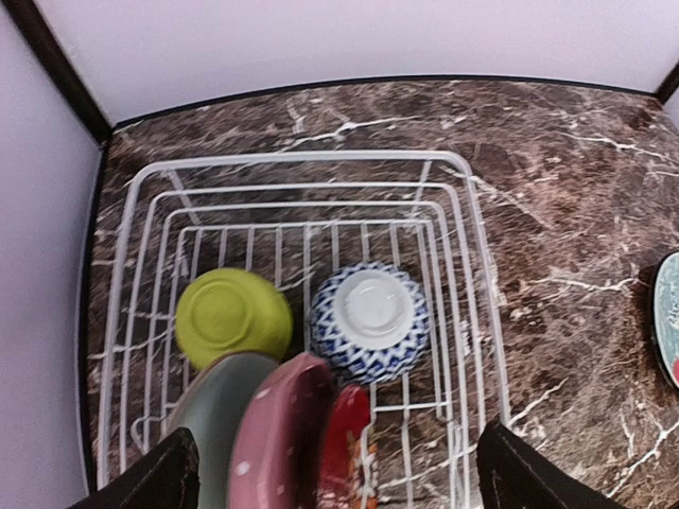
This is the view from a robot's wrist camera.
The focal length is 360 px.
Prompt: Work out how far left or right the blue-white bowl at (368, 310) is from the claw. I need it in cm. A rough figure will do.
Response: Estimate: 3 cm to the right.

Prompt: Work out how far left or right the lime-green bowl at (231, 312) is from the claw. I need it in cm. A rough figure will do.
Response: Estimate: 9 cm to the left.

Prompt: Moving forward 10 cm along where it's aimed, does the hand stay short of the lime-green bowl at (231, 312)? Reply YES or NO.
Response: YES

Prompt: How far ahead of the fingertips is the blue-white bowl at (368, 310), measured along the gripper's pointing direction in cm? A rough figure will do.
Response: Roughly 18 cm.

